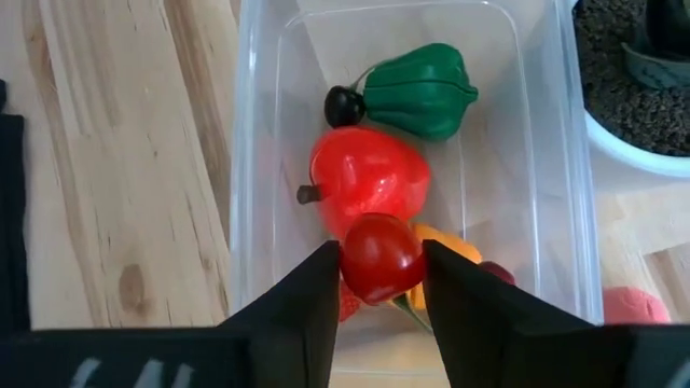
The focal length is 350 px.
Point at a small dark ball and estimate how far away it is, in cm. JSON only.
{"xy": [344, 106], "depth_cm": 19.1}
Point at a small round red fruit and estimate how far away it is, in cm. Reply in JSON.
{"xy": [380, 257], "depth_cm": 9.0}
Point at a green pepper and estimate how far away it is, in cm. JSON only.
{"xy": [418, 92], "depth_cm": 17.0}
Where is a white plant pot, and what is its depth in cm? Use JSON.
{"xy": [636, 140], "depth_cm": 13.1}
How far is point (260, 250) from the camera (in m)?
0.130
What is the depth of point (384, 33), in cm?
22.0
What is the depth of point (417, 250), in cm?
9.5
